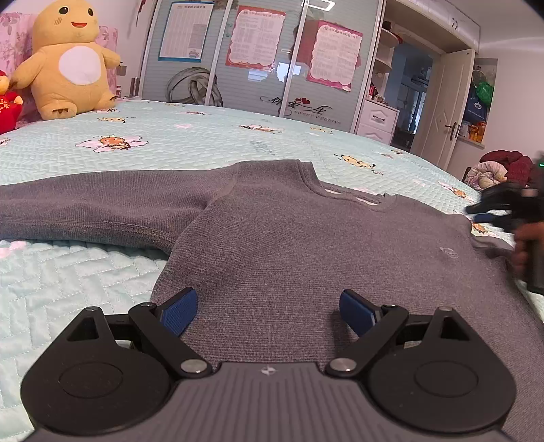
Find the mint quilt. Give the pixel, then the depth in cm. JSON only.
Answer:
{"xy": [85, 272], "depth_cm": 13.7}

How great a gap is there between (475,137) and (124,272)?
10.029 feet

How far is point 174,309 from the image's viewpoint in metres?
0.107

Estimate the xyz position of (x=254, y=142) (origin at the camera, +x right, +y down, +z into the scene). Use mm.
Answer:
(-34, -217, 576)

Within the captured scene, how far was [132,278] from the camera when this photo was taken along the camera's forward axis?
0.482 ft

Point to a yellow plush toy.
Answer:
(68,58)

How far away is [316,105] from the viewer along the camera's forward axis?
6.721 ft

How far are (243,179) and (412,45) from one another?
3554 mm

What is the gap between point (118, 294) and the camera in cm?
13.2

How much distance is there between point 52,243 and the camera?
148 mm

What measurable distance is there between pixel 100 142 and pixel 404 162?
1.063 metres

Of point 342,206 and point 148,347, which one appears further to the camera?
point 342,206

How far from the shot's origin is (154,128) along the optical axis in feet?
1.851

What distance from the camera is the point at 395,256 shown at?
0.222 m

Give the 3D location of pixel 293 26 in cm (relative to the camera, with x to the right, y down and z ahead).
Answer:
(21.5, -181.7, 166.4)

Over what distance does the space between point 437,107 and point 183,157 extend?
10.430ft

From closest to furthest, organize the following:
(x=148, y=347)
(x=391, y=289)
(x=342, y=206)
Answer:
(x=148, y=347)
(x=391, y=289)
(x=342, y=206)

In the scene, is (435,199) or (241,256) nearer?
(241,256)

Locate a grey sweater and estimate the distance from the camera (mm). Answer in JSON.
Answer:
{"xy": [289, 238], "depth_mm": 211}

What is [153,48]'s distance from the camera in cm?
166.8

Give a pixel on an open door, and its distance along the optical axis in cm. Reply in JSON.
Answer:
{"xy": [445, 109], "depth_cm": 209.4}
